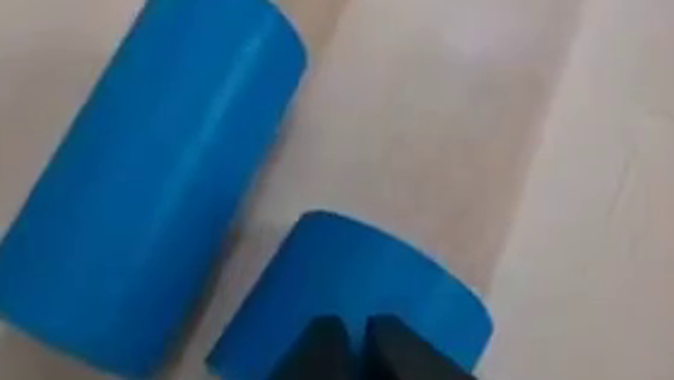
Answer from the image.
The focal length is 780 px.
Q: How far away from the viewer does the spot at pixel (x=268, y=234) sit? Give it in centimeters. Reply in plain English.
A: The spot at pixel (x=268, y=234) appears at a camera distance of 13 centimeters.
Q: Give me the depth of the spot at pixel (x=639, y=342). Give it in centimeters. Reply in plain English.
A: Looking through the camera, the spot at pixel (x=639, y=342) is about 13 centimeters away.
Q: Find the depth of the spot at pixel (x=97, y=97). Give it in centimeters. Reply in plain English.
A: From the lens, the spot at pixel (x=97, y=97) is about 11 centimeters away.
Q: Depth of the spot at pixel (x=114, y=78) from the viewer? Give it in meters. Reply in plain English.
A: Measured from the camera, the spot at pixel (x=114, y=78) is 0.11 meters away.
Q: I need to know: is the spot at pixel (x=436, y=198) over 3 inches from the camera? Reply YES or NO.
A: YES.
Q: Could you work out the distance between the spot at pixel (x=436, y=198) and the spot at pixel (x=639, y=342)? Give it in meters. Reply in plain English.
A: distance from the spot at pixel (x=436, y=198) to the spot at pixel (x=639, y=342) is roughly 0.04 meters
